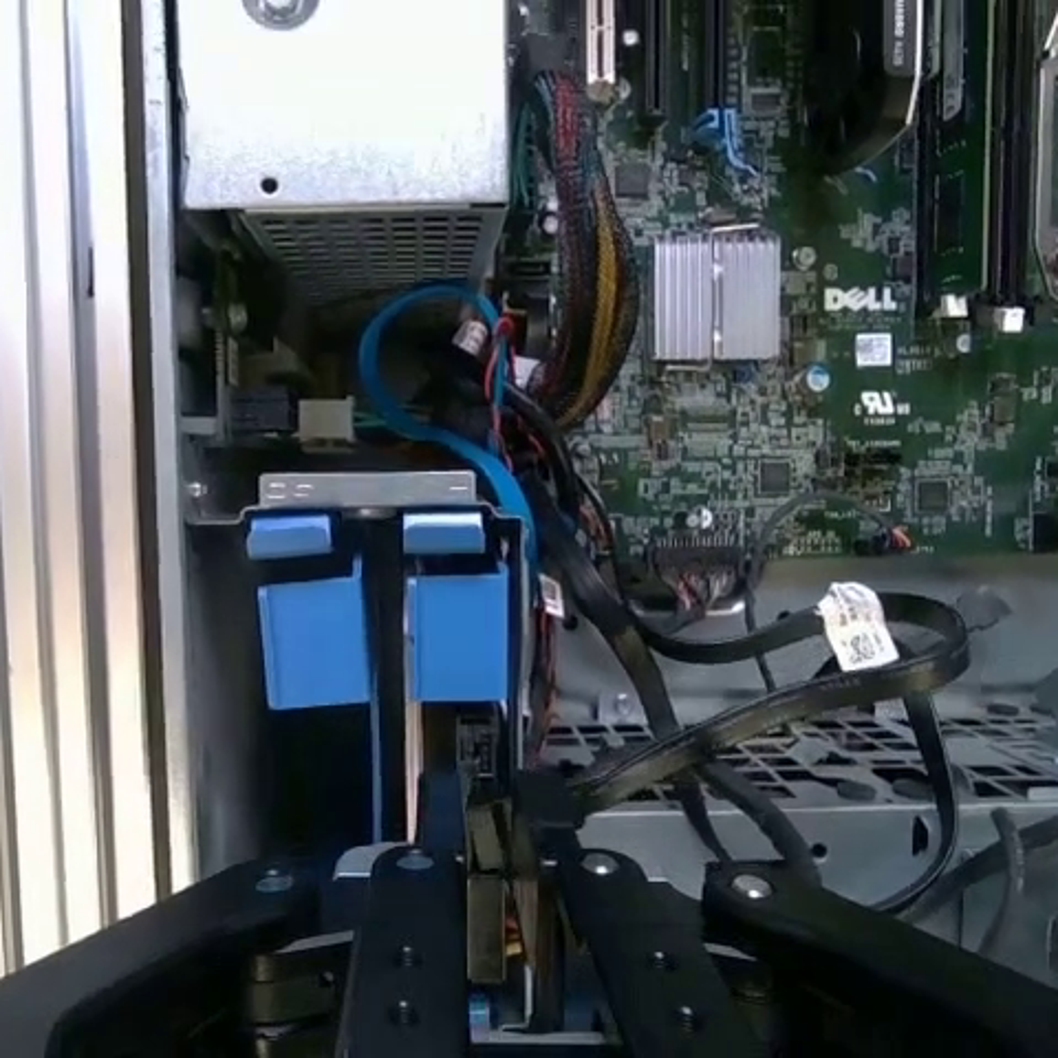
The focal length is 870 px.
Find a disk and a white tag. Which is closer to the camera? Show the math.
Disk: at (459, 642), depth ≈ 18.0 cm
White tag: at (856, 629), depth ≈ 20.5 cm
Compare the depths: 18.0 < 20.5
Closer to the camera: disk
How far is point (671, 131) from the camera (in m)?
0.301
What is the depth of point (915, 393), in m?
0.309
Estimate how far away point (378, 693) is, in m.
0.187
